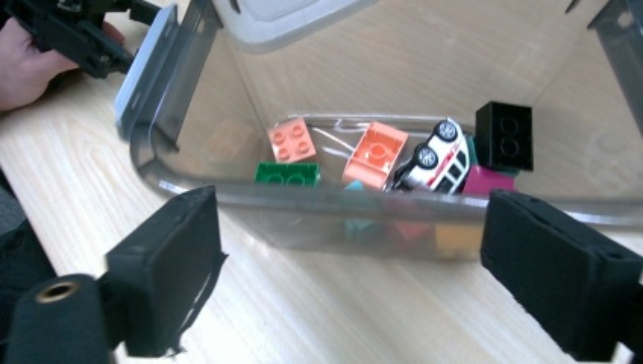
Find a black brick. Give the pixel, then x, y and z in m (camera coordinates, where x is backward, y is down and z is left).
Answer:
[504,135], at (-0.226, -0.032, -0.126)

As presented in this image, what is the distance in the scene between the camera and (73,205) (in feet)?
0.917

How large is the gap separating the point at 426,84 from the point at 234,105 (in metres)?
0.171

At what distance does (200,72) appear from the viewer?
18.9 centimetres

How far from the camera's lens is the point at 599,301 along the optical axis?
62 millimetres

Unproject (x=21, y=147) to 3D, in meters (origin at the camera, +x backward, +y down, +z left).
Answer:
(-0.313, -0.032, 0.286)

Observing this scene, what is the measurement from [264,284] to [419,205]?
155 millimetres

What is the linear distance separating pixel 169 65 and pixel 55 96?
0.265 m

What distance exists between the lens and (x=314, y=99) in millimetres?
314

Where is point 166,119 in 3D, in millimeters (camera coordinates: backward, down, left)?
(-158, -30, 74)

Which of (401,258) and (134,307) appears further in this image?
(401,258)

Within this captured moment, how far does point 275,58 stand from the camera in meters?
0.272

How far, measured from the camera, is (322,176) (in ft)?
0.903

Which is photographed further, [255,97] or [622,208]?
[255,97]

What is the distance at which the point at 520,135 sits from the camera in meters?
0.226

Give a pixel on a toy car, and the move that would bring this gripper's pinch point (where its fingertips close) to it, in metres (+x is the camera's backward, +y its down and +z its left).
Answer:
[437, 161], offset (-0.111, -0.020, -0.070)

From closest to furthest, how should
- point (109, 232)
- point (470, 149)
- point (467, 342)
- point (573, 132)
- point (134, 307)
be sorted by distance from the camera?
point (134, 307) → point (573, 132) → point (467, 342) → point (470, 149) → point (109, 232)

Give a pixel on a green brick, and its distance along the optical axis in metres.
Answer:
[285,175], 0.259 metres

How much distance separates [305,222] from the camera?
0.176 m

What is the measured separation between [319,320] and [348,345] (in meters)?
0.024
